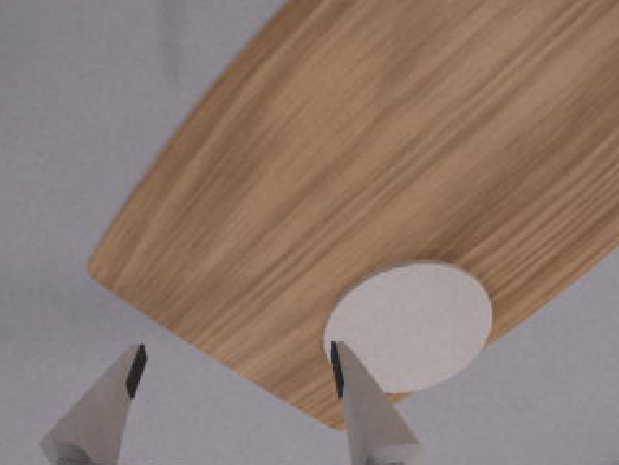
Query: Is the gap between the camera and the spot at pixel 593,108 smaller than 0.35 m?
Result: yes
Query: Is the gap between the camera and the coaster at 411,322 smaller than 0.4 m?
Result: yes
Query: Is the gap between the camera and the spot at pixel 132,270 smaller than 0.3 m?
Result: yes
Query: Is the gap between the camera and the spot at pixel 122,43 smaller than 0.07 m?
Result: no
Query: Is the gap between the camera and the spot at pixel 95,337 smaller than 0.1 m?
Result: no
Query: Is the gap between the camera and the spot at pixel 486,108 smaller than 0.4 m?
Result: yes
